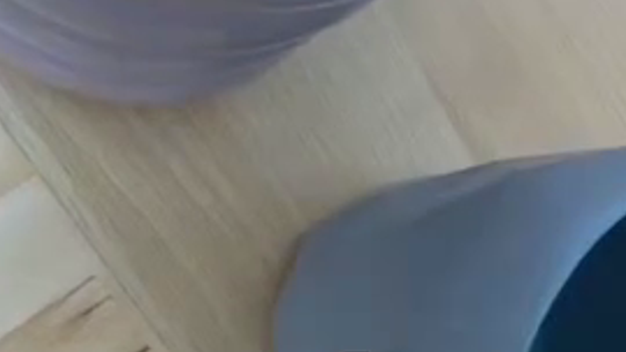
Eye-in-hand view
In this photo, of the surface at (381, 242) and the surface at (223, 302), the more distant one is the surface at (223, 302).
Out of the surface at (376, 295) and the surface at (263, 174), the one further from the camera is the surface at (263, 174).
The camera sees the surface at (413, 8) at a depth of 19 cm.
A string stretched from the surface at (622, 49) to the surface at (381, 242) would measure 12 cm.
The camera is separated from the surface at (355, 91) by 18 cm.
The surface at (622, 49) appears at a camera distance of 21 cm.
